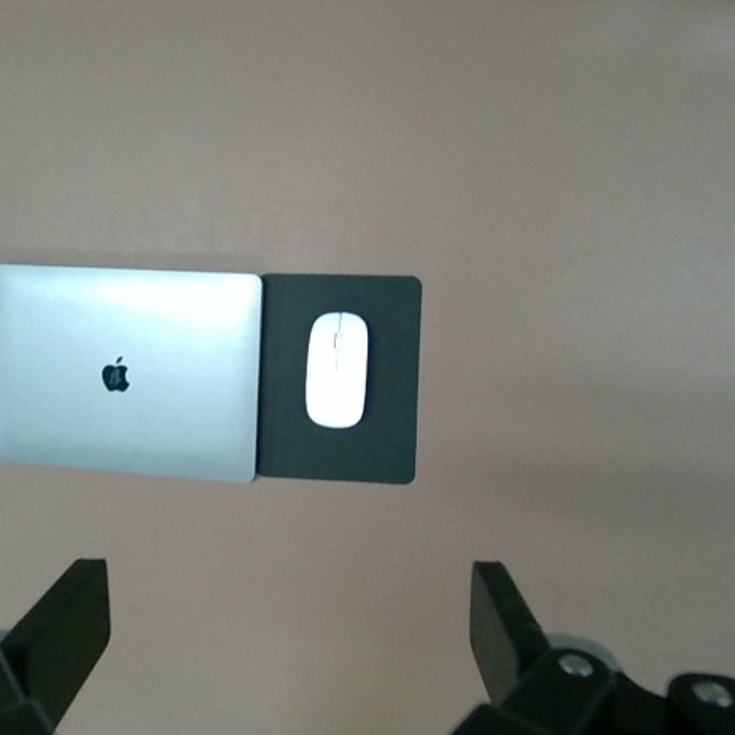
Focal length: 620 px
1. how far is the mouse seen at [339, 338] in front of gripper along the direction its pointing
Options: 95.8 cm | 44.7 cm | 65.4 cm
44.7 cm
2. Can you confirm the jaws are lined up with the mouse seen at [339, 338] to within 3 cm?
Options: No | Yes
No
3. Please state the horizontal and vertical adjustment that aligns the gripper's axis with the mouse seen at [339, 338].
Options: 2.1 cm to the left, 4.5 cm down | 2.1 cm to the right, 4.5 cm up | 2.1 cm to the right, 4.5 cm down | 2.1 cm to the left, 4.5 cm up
2.1 cm to the right, 4.5 cm up
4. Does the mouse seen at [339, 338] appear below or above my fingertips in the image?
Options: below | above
above
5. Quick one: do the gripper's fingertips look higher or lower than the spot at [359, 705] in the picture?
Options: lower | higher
higher
